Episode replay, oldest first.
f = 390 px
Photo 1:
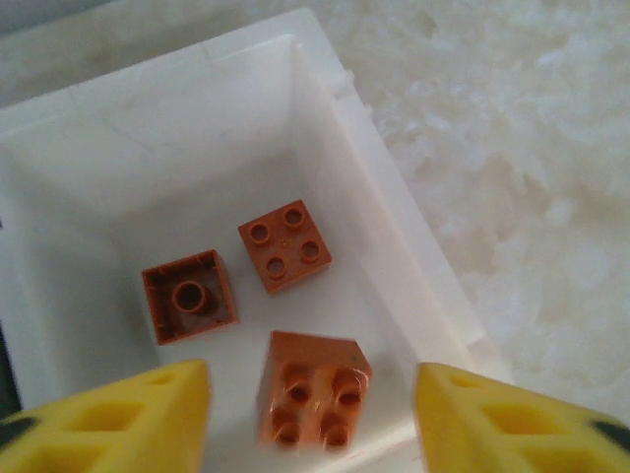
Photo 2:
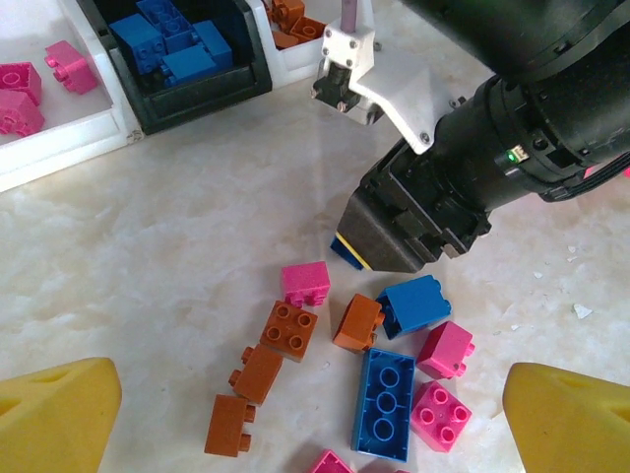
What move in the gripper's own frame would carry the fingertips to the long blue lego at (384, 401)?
48 mm right, 134 mm down, 112 mm forward
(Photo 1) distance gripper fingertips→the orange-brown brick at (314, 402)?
Approx. 35 mm
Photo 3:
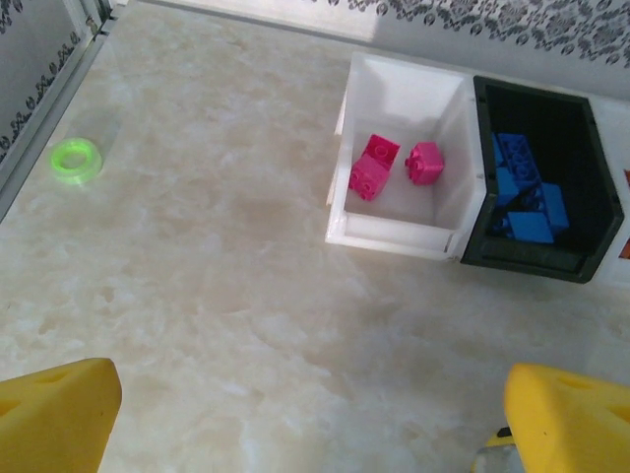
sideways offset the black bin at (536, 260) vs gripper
200 mm right
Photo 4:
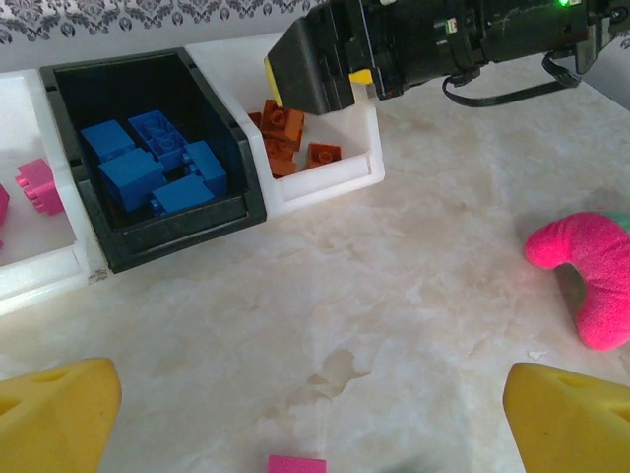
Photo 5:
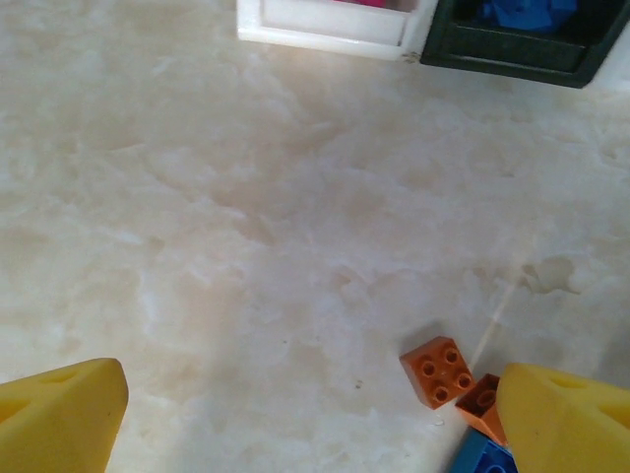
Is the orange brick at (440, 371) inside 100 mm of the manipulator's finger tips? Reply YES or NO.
NO
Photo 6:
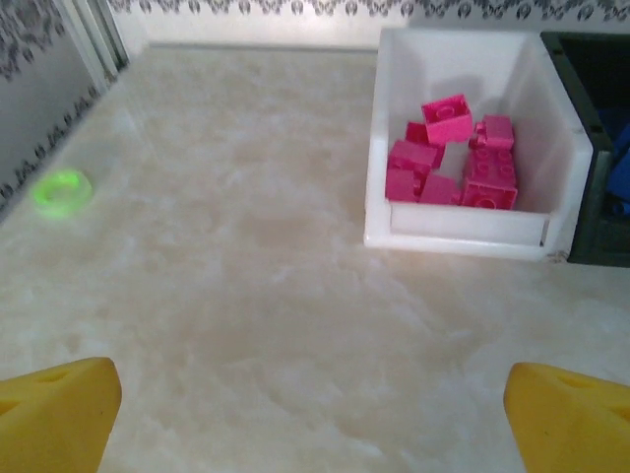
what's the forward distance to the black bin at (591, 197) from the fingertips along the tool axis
Approx. 134 mm
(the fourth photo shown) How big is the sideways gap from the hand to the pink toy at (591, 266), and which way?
218 mm right
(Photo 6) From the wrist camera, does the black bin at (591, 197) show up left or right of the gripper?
Right
